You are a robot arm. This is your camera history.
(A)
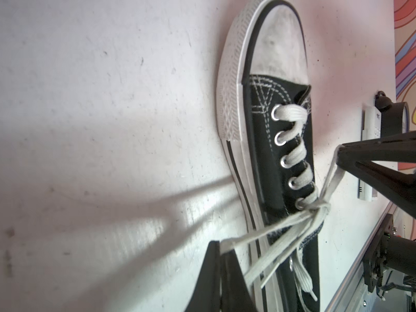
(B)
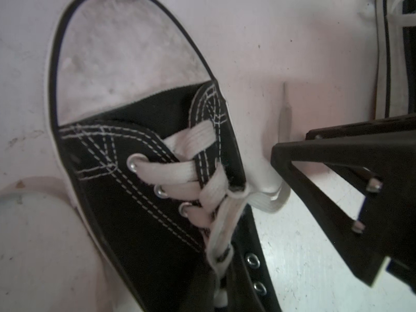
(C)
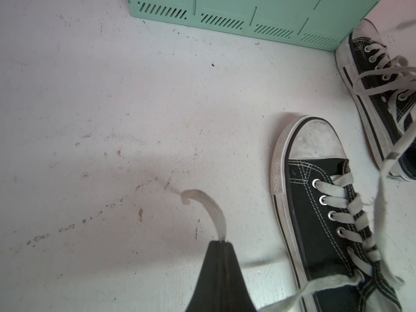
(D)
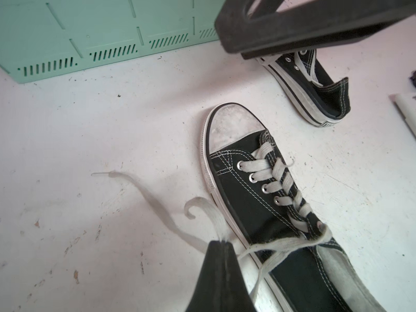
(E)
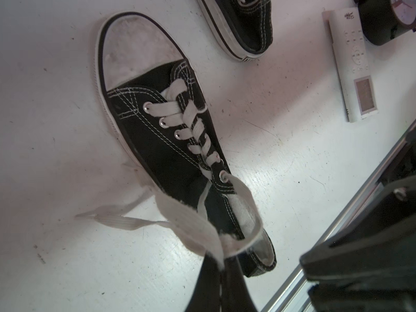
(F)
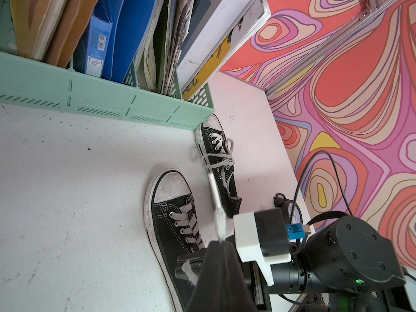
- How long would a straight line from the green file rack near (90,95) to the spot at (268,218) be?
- 289 mm
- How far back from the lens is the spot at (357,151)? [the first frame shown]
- 154 mm
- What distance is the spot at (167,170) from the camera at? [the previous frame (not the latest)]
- 176 mm
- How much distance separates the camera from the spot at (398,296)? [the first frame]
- 469 mm
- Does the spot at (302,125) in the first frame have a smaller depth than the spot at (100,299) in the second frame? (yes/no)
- no
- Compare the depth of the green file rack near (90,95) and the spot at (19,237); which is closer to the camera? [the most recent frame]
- the spot at (19,237)
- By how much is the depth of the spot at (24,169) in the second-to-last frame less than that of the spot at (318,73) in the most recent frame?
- 536 mm
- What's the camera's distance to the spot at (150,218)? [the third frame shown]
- 172 mm
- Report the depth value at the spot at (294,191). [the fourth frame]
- 148 mm
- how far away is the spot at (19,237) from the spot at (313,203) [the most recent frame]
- 840 mm
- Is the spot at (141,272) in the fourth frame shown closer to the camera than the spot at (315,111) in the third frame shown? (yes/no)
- yes
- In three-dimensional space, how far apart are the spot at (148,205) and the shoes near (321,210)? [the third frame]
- 172 mm
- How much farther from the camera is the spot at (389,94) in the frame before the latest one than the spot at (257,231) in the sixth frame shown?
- 120 mm
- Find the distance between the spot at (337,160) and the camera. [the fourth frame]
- 222 mm
